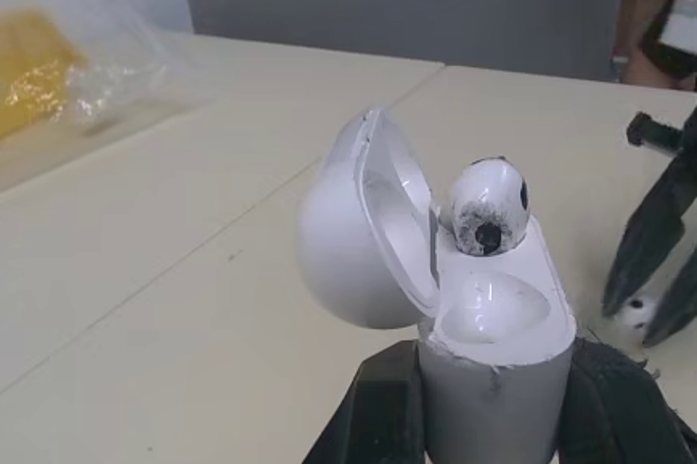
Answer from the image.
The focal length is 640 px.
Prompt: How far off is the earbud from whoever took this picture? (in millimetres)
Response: The depth is 87 mm.

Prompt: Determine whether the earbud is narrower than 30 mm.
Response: yep

